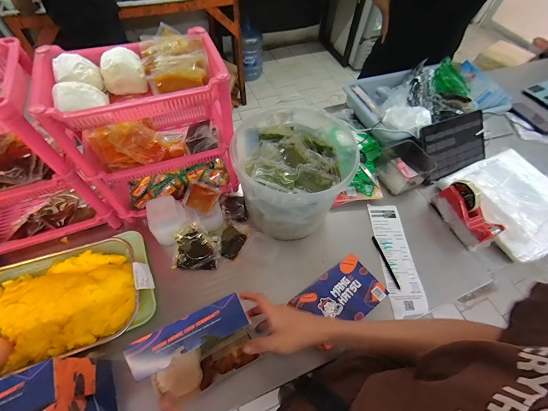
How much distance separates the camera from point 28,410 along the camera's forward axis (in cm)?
33.5

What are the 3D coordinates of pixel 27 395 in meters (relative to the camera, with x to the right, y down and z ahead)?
(-0.319, 0.246, 0.337)

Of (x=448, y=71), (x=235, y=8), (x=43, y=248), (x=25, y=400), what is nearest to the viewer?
(x=25, y=400)

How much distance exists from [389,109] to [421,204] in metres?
0.290

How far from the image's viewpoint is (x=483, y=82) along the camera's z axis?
35.02 inches

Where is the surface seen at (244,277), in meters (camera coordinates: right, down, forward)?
(-0.069, 0.169, 0.609)

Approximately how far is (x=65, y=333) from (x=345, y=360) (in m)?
0.510

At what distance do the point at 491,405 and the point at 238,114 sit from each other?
7.806ft

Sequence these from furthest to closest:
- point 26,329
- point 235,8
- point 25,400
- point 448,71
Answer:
point 235,8 > point 448,71 > point 26,329 > point 25,400

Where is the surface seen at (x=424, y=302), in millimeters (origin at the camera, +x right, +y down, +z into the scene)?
(335, 216, 580)

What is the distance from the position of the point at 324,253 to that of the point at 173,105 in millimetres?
486

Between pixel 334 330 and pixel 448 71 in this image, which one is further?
pixel 448 71

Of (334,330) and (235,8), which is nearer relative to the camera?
(334,330)

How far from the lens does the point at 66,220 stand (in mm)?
626

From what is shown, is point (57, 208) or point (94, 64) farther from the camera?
point (57, 208)

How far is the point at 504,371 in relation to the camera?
0.734 feet

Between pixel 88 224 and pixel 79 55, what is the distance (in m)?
0.345

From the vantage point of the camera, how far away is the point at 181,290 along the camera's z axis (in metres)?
0.580

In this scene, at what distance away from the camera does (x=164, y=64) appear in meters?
0.472

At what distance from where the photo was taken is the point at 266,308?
1.503 ft

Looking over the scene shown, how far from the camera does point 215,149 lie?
0.566 meters

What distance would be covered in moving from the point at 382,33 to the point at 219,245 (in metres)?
1.088

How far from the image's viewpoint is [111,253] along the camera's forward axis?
1.909ft
